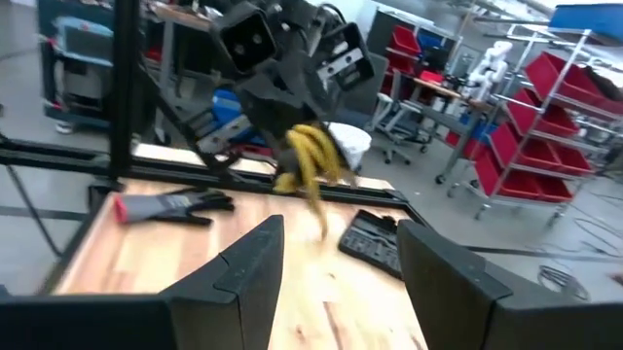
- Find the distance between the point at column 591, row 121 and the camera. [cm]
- 292.3 centimeters or so.
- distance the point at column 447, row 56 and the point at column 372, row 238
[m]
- 4.591 meters
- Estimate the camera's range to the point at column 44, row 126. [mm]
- Maybe 2183 millimeters.
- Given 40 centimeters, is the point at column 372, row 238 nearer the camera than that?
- no
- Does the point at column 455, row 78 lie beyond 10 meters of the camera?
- no
